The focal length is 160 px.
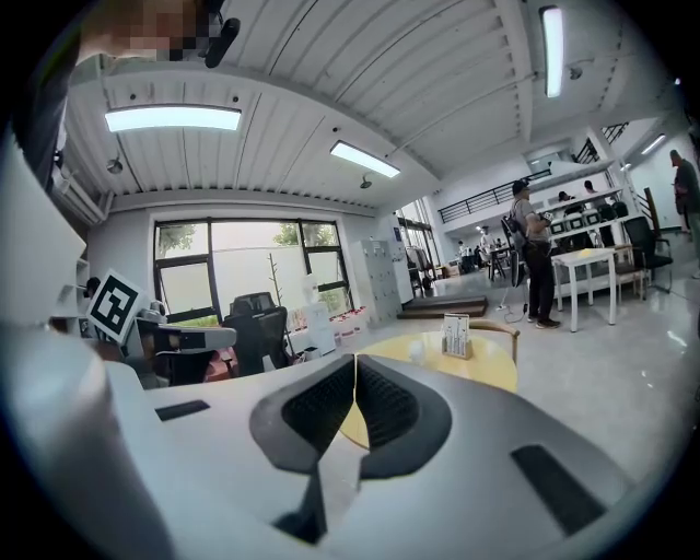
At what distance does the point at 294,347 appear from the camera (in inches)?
96.38

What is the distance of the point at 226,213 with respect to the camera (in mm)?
2299

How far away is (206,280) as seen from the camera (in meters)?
2.092

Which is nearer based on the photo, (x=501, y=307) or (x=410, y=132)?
(x=410, y=132)

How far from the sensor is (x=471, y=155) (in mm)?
2410

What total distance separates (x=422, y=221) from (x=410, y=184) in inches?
92.33

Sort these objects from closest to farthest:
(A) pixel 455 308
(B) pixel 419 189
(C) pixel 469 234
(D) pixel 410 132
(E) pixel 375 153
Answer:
(D) pixel 410 132 < (E) pixel 375 153 < (A) pixel 455 308 < (B) pixel 419 189 < (C) pixel 469 234

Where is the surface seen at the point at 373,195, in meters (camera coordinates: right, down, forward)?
(0.434, -1.881, 3.661)

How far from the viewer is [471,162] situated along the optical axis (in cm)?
251.1

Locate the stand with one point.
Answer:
[455,334]

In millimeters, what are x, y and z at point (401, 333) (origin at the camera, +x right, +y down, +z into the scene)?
(832, 1038, 2778)

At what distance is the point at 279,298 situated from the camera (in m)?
2.287

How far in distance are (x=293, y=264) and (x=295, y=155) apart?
1931 millimetres

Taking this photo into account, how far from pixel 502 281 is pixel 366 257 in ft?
10.794

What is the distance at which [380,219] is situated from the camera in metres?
4.612

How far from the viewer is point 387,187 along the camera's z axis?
11.187 feet

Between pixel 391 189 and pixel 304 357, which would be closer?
pixel 304 357

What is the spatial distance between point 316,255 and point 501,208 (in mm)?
5541
